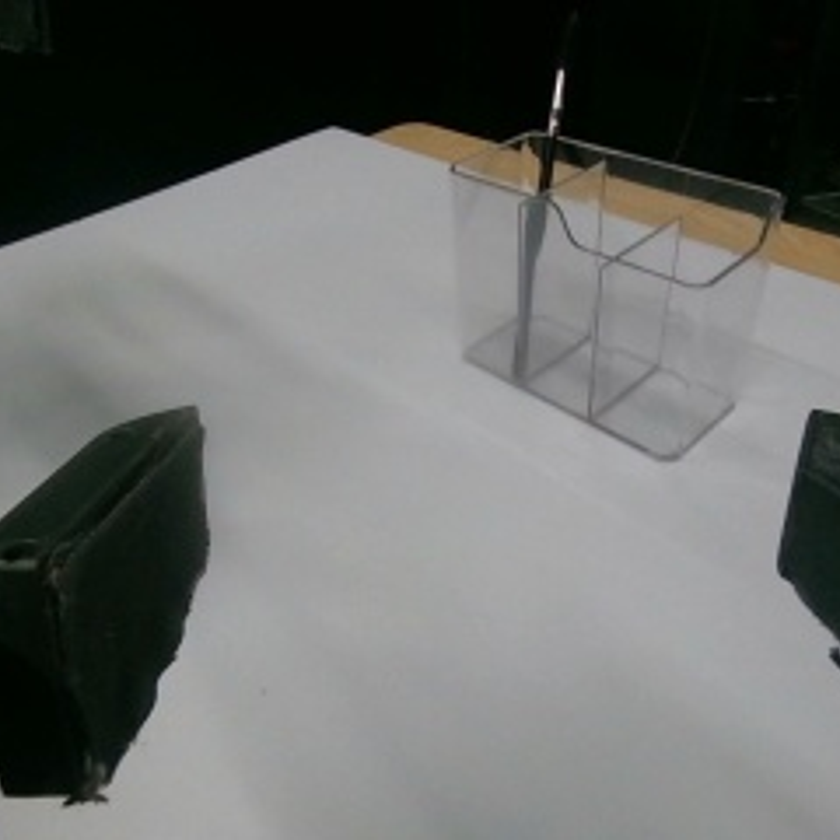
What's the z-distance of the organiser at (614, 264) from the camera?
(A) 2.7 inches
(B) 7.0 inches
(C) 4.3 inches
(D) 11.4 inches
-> (D)
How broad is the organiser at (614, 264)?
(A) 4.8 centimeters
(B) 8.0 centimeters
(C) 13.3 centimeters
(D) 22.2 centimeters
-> (C)
